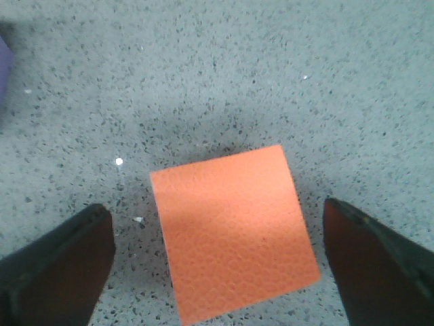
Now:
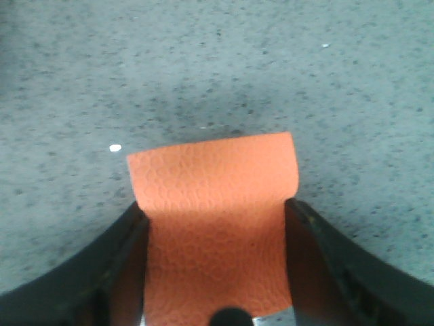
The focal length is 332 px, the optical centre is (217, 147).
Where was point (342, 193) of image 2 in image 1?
[317, 205]
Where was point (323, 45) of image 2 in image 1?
[303, 77]
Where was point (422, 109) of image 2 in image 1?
[386, 134]
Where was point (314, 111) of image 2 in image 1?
[295, 133]
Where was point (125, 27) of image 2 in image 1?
[131, 56]
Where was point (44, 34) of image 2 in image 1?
[59, 60]
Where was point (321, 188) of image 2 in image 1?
[301, 200]
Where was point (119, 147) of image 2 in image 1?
[123, 160]
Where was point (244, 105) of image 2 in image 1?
[235, 126]
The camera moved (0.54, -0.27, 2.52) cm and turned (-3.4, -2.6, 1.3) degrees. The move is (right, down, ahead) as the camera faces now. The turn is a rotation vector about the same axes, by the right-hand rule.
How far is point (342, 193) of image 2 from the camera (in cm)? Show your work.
Match in image 1: (317, 205)
Lens distortion: small
With the camera's turn undone = (317, 205) rotated by (3.4, 2.6, -1.3) degrees = (334, 183)
Disparity in y = 183 - 193 = -10 px
Pixels from centre = 183 - 147 = 36 px
Depth = (focal length × move down - pixels from centre × move ahead) / disparity = (332 × (-0.27) - 36 × 2.52) / (-10) = (-89.64 - 90.72) / (-10) = -180.36 / (-10) = 18.0 cm
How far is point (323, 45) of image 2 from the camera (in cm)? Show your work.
Match in image 1: (303, 77)
Lens distortion: small
With the camera's turn undone = (303, 77) rotated by (3.4, 2.6, -1.3) degrees = (319, 53)
Disparity in y = 53 - 45 = 8 px, too small to triangulate
Depth ≈ 20.0 cm
